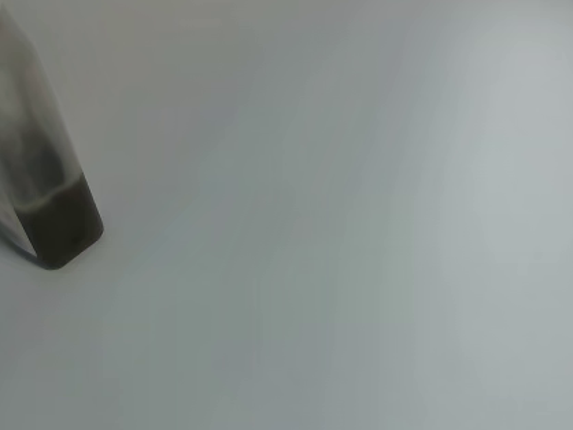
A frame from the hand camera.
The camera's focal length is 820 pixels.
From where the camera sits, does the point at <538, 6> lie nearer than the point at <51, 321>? No.
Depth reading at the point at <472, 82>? 0.508 m.
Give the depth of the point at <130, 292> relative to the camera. 0.417 m.
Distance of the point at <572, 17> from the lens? 0.547 m.
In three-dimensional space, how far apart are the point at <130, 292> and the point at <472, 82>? 0.243 m.
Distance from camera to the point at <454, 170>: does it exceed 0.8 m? No.
